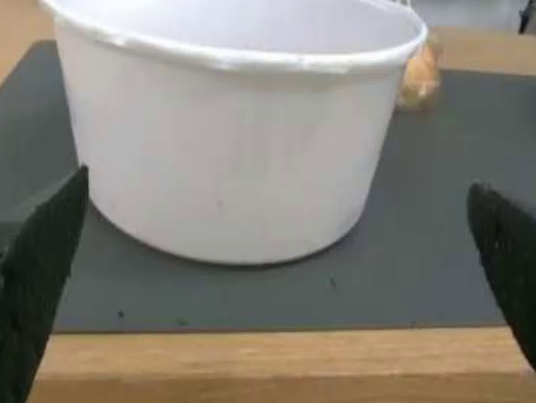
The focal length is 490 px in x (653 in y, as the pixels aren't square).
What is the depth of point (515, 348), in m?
0.243
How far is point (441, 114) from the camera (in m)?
0.479
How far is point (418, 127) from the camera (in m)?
0.448
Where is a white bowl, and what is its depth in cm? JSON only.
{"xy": [228, 105], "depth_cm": 21.9}
